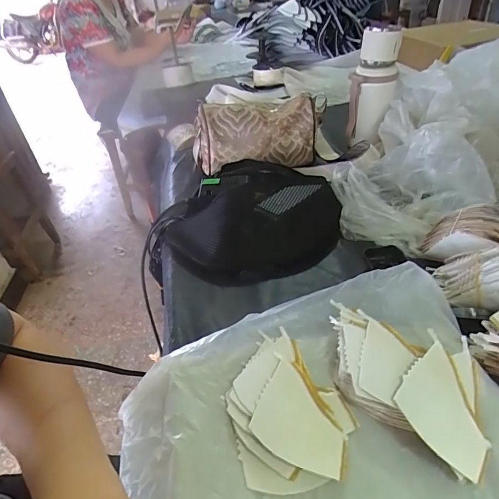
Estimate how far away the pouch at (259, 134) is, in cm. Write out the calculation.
Edges: (195, 139), (317, 128)
Physical size ≈ 23.5 cm
Apparent size = √((317 - 195)² + (139 - 128)²) = 122 px
Focal length ≈ 370 px
Depth = focal length · physical size / apparent size = 370 · 23.5 / 122 = 71.3 cm
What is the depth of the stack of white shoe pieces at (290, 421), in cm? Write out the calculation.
Edges: (281, 326), (281, 495)
Physical size ≈ 14.8 cm
Apparent size = 495 - 326 = 169 px
Depth = focal length · physical size / apparent size = 370 · 14.8 / 169 = 32.4 cm
